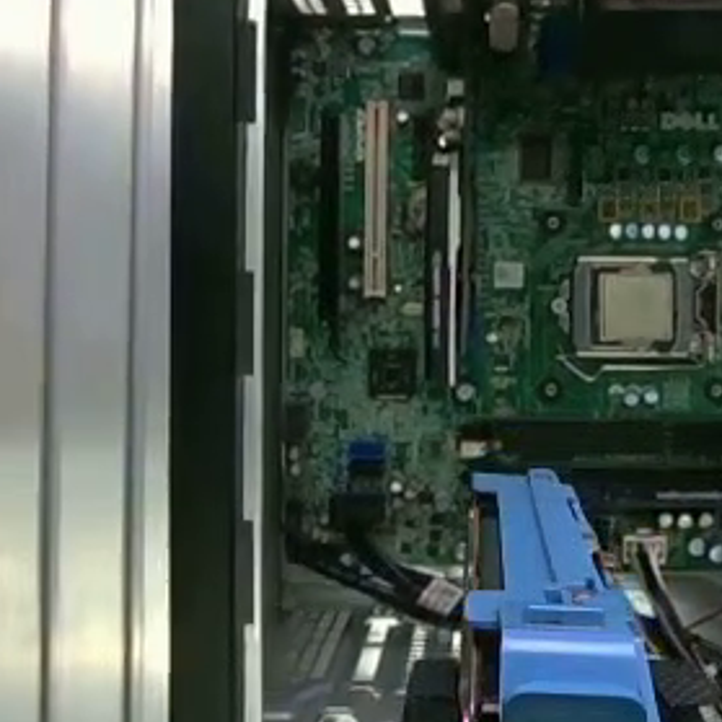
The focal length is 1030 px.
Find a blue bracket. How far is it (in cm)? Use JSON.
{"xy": [578, 687], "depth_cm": 12.4}
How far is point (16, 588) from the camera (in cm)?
48.4
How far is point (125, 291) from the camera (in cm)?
48.4
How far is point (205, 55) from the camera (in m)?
0.306
